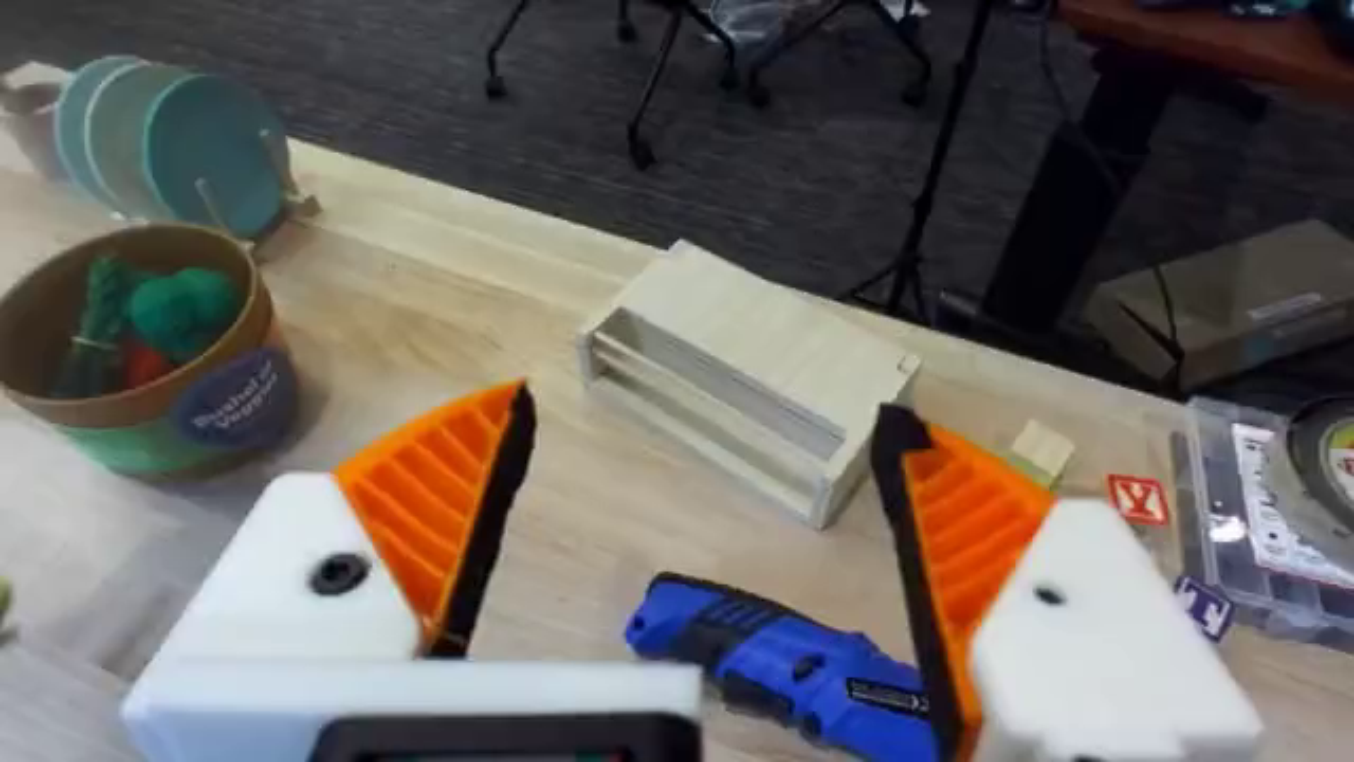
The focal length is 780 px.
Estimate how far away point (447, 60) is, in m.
2.48
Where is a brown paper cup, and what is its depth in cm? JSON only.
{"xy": [147, 363], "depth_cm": 45.4}
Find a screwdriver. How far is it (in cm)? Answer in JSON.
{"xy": [783, 650], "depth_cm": 36.9}
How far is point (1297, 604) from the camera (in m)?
0.40
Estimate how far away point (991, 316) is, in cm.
161.4
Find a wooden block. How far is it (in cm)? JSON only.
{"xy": [739, 382], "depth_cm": 46.6}
